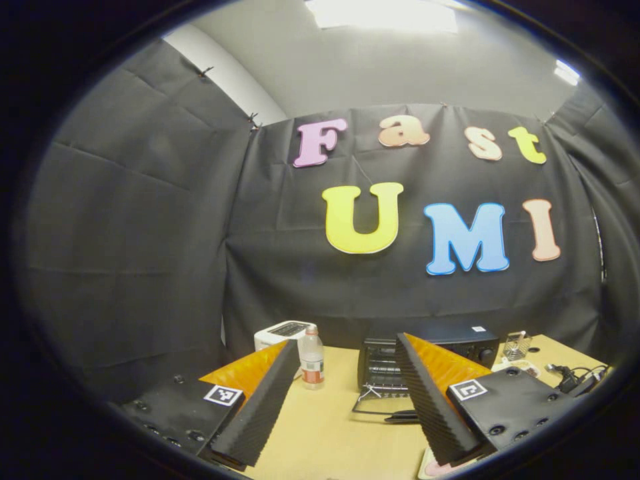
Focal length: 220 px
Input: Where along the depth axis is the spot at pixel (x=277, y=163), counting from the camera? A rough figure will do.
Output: Looks like 111 centimeters.
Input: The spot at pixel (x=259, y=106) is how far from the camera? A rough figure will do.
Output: The spot at pixel (x=259, y=106) sits about 200 centimeters away.
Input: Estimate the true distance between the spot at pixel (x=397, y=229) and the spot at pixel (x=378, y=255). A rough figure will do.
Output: Looks like 14 centimeters.
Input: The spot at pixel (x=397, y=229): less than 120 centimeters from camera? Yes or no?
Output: yes
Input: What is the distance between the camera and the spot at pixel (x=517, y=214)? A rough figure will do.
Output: 63 centimeters or so.
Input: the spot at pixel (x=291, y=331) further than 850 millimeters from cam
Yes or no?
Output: no
